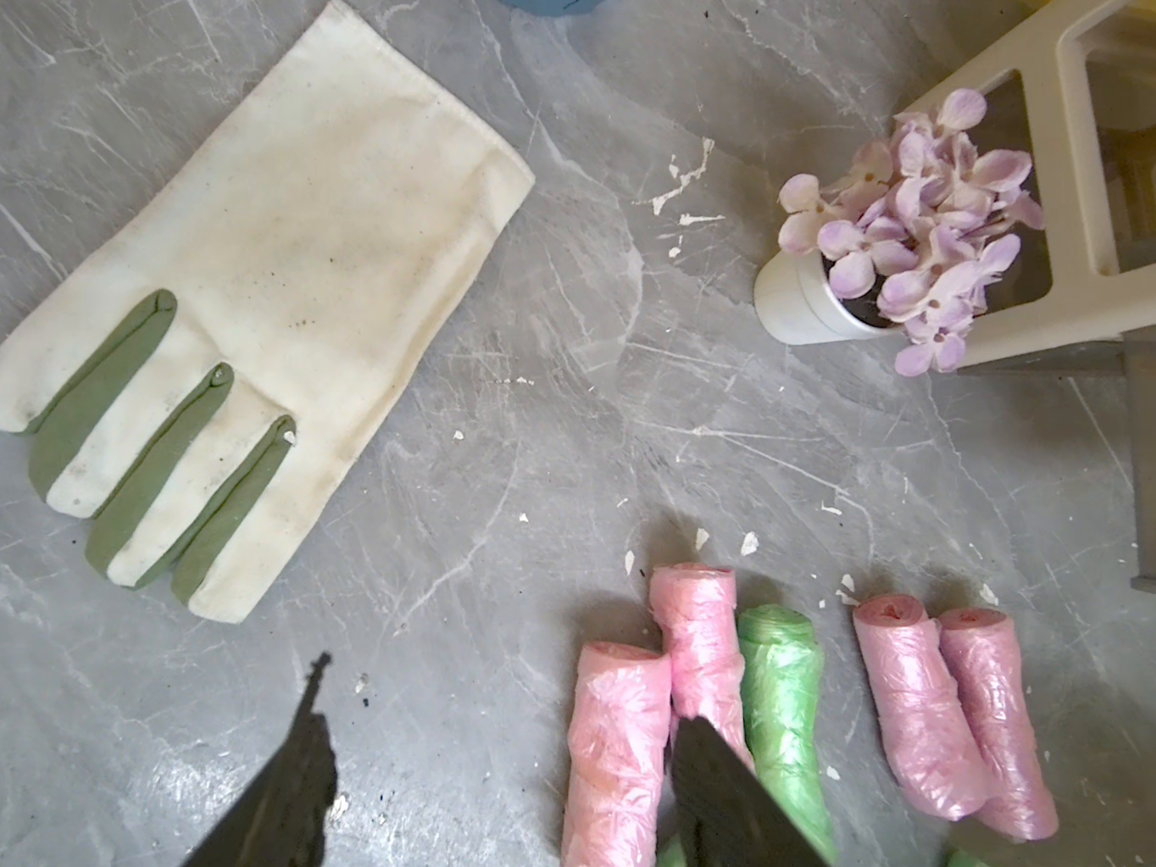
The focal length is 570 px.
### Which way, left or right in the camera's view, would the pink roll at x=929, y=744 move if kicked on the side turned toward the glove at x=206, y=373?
right

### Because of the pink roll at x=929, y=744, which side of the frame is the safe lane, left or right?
left

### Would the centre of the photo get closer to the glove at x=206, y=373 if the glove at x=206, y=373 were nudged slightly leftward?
no

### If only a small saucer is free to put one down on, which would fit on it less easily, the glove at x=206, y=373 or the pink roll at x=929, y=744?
the glove

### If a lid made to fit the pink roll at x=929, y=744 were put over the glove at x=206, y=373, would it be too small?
yes

